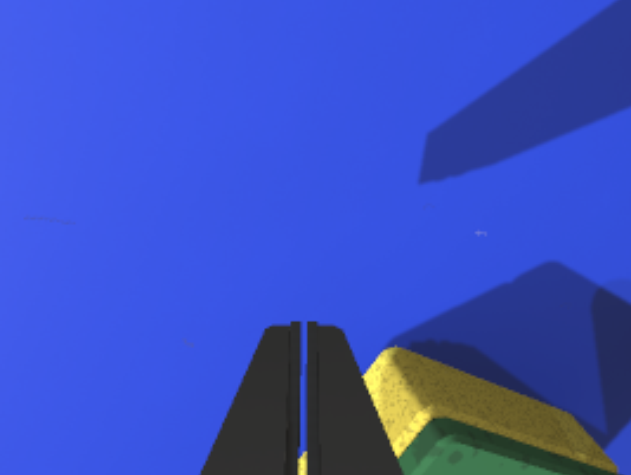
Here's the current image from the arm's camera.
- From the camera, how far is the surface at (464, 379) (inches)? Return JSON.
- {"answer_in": 6}
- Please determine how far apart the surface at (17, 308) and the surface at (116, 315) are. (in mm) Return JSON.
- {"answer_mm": 16}
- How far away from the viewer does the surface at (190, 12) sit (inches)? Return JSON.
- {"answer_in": 4}
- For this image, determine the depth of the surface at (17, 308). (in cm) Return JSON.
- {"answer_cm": 11}
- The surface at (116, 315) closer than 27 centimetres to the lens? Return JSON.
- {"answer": true}
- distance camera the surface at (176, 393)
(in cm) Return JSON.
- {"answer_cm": 13}
